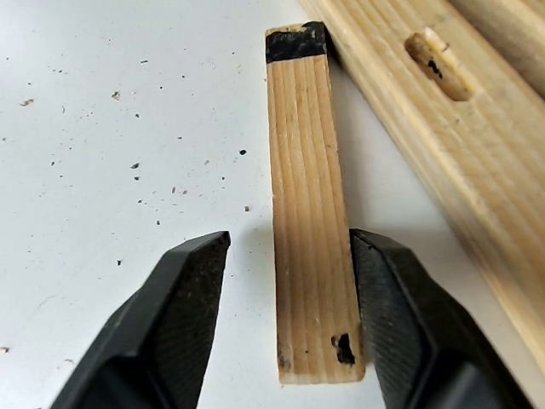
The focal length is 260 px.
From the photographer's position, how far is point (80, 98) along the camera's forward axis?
14.2 cm

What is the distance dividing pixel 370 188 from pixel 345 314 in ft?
0.176

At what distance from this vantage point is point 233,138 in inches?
4.86

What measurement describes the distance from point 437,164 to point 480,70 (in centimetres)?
3.9

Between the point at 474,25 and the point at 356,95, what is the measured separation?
2.14 inches

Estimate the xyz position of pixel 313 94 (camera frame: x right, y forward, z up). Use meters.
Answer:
(0.015, 0.114, 0.056)

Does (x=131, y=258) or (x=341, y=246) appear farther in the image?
(x=131, y=258)

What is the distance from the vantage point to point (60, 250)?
4.68 inches

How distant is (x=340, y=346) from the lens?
0.084 meters

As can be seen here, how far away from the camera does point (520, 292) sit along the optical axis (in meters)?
0.077

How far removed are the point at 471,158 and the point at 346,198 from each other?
44 mm

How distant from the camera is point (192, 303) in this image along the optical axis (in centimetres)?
7.0

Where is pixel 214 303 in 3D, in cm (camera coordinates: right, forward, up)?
(-2.0, 7.9, -2.5)

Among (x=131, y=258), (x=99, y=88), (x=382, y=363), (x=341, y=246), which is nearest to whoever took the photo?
(x=382, y=363)

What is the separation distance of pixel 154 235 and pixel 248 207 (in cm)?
4.4

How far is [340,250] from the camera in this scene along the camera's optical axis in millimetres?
92

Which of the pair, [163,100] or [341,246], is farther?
[163,100]

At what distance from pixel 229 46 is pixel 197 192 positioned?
0.083m

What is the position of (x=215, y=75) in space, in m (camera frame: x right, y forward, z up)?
(-0.034, 0.135, 0.076)

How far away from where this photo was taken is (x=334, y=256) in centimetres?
9.2

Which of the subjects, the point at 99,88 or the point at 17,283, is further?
the point at 99,88

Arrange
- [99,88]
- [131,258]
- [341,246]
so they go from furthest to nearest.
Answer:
[99,88] > [131,258] > [341,246]

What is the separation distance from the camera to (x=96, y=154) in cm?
13.2
